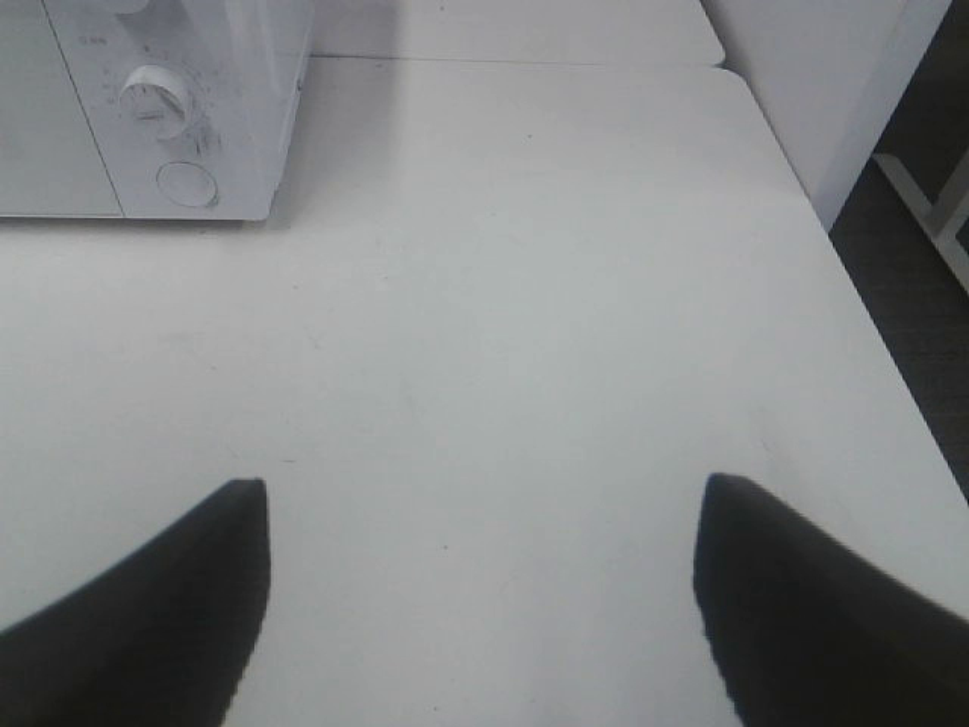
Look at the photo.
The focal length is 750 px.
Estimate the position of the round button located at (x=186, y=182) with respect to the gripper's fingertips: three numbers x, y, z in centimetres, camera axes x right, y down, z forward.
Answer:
-18.8, -12.7, 36.0
